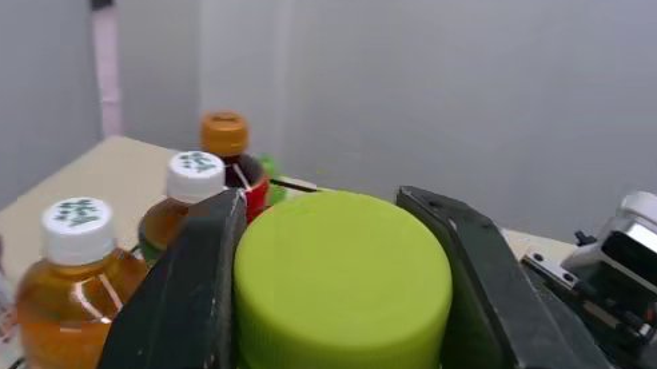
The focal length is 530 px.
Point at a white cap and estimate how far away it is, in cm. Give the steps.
Position in the image: (79, 235)
Endpoints: (43, 236), (113, 225)
Span in pixels = √((113 - 43)² + (236 - 225)²) = 71 px
Real span ≈ 3.0 cm
Distance from the camera = focal length × real span / span in pixels = 530 × 3.0 / 71 = 22.4 cm
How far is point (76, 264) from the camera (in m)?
0.229
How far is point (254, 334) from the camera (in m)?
0.070
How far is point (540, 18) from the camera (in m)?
0.856
